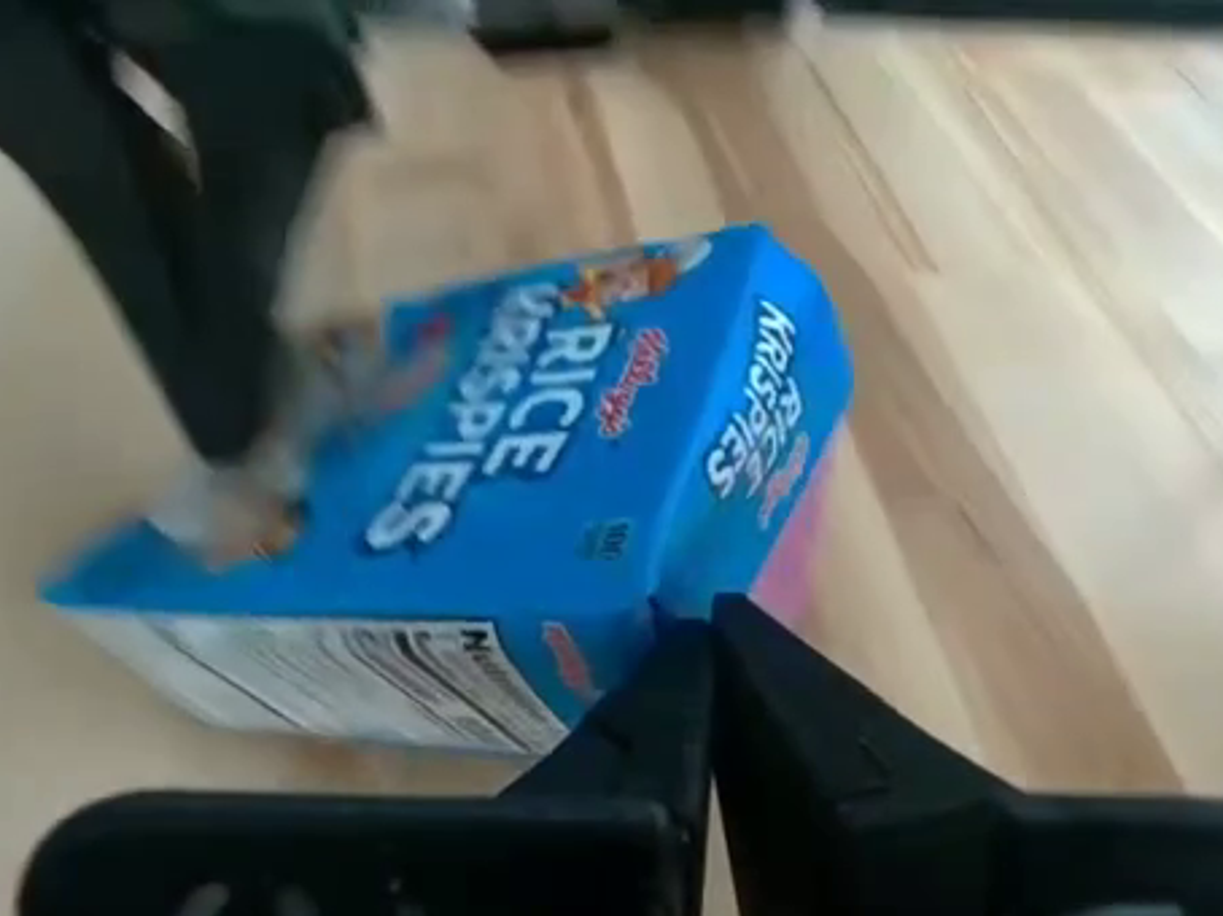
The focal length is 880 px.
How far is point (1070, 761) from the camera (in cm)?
18.7
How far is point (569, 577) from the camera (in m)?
0.103
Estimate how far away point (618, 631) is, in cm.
9.8
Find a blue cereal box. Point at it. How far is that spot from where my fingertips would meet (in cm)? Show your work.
Where the fingertips would meet: pixel (700, 636), depth ~ 10.9 cm
Blue cereal box: pixel (550, 507), depth ~ 11.3 cm
Forward = object depth - fingertip depth = 11.3 - 10.9 = 0.4 cm
Right of the fingertips ~ -1.9 cm
Down from the fingertips ~ -1.6 cm
Distance = sqrt(forward**2 + right**2 + down**2) = sqrt(0.4**2 + (-1.9)**2 + (-1.6)**2) = 2.5 cm
